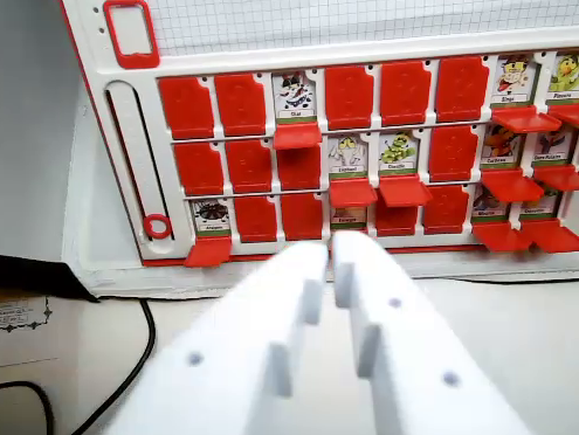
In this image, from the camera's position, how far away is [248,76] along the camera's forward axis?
223 millimetres

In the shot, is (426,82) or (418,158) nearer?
(426,82)

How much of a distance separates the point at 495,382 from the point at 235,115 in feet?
0.787

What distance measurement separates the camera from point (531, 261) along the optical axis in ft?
0.929

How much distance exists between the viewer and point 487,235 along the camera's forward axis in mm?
265

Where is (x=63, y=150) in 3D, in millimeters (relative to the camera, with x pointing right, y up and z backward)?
(-175, 52, -312)

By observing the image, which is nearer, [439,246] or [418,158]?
[418,158]

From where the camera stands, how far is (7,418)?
0.916 feet

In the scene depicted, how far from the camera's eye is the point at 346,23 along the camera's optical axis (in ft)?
0.694

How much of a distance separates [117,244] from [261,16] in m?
0.193

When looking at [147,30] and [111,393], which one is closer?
[147,30]

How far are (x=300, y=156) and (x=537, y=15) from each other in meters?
0.145

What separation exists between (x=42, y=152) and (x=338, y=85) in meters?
0.210

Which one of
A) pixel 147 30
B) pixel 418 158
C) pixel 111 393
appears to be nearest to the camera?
pixel 147 30

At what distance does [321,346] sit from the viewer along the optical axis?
0.292 m

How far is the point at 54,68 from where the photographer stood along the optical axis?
0.302m

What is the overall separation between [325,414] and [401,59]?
22.9 cm

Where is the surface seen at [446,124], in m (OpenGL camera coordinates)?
(0.092, 0.055, -0.238)

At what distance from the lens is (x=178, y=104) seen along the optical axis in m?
0.231

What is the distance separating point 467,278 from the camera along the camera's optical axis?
0.291 metres

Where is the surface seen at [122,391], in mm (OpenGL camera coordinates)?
(-111, -116, -275)

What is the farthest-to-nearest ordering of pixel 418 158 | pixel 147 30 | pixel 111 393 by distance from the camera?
pixel 111 393, pixel 418 158, pixel 147 30

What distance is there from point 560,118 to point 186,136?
21.1 cm
